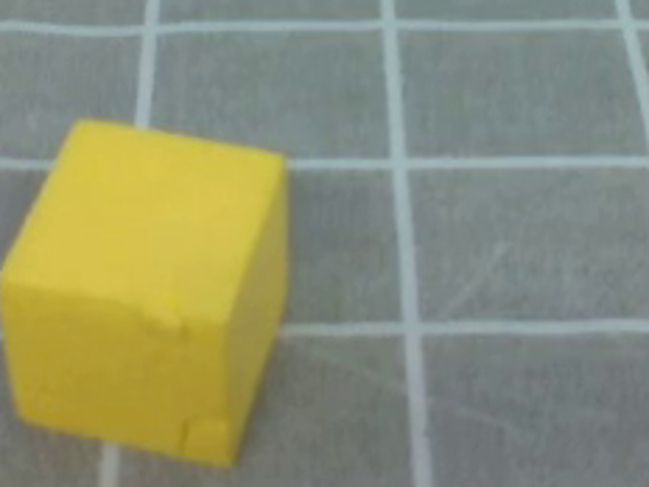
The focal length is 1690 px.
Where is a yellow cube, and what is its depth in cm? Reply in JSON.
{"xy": [146, 286], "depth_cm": 24.1}
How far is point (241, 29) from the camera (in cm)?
33.7
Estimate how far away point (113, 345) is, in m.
0.245
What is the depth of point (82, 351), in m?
0.248
